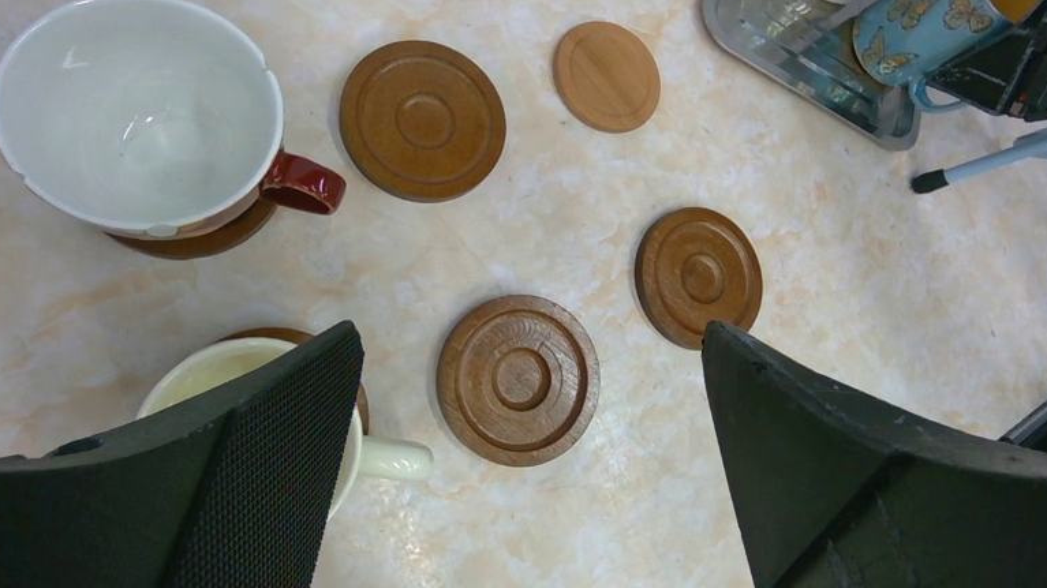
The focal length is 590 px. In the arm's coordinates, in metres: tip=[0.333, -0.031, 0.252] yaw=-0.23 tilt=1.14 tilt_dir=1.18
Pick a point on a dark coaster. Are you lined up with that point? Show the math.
Dark coaster: at (519, 382)
Spot straight below the gripper: (408, 378)
Gap right in the image ≈ 0.070 m
Gap up in the image ≈ -0.002 m
Image right, in the arm's axes = (cos(yaw), sin(yaw)) = (cos(-0.23), sin(-0.23)) = (0.974, -0.228)
Image up, in the arm's axes = (-sin(yaw), cos(yaw)) = (0.228, 0.974)
Move = gap right × image right + gap up × image up = 0.070 × (0.974, -0.228) + (-0.002) × (0.228, 0.974) = (0.068, -0.018) m
Goal = tip + move = (0.333, -0.031) + (0.068, -0.018) = (0.401, -0.049) m
Distance to move = √(0.068² + (-0.018)²) = 0.070 m
Lined up (within 0.02 m)? 0.070 ≥ 0.02, so no
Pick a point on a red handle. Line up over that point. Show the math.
Red handle: at (302, 186)
Spot straight below the gripper: (408, 378)
Gap right in the image ≈ -0.067 m
Gap up in the image ≈ 0.086 m
Image right, in the arm's axes = (cos(yaw), sin(yaw)) = (cos(-0.23), sin(-0.23)) = (0.974, -0.228)
Image up, in the arm's axes = (-sin(yaw), cos(yaw)) = (0.228, 0.974)
Move = gap right × image right + gap up × image up = -0.067 × (0.974, -0.228) + 0.086 × (0.228, 0.974) = (-0.046, 0.099) m
Goal = tip + move = (0.333, -0.031) + (-0.046, 0.099) = (0.287, 0.068) m
Distance to move = √((-0.046)² + 0.099²) = 0.109 m
Lined up before moving (within 0.02 m)? 0.109 ≥ 0.02, so no
